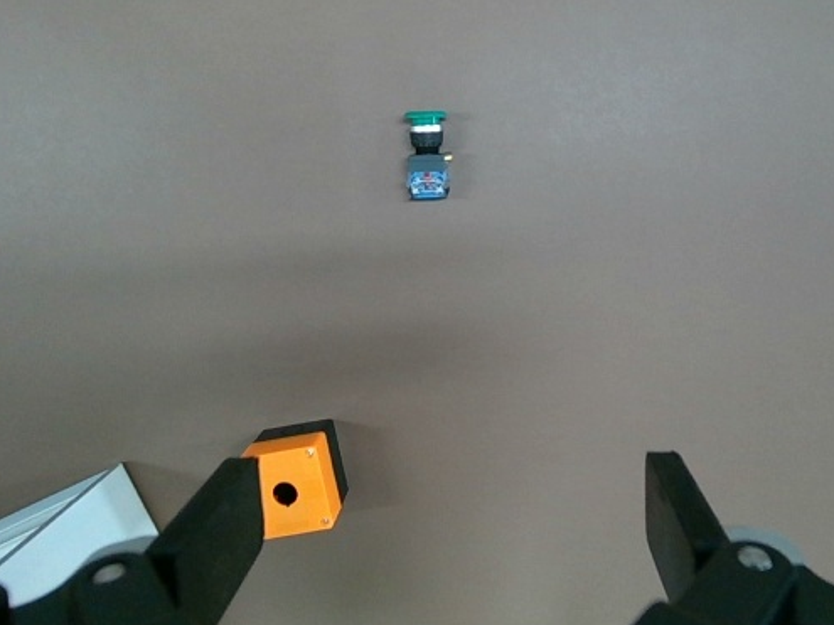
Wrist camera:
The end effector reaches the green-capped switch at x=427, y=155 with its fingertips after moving 1.9 in left, 3.0 in up and 17.0 in forward.
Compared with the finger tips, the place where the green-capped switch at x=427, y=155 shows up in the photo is higher.
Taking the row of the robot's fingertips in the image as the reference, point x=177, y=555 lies below it.
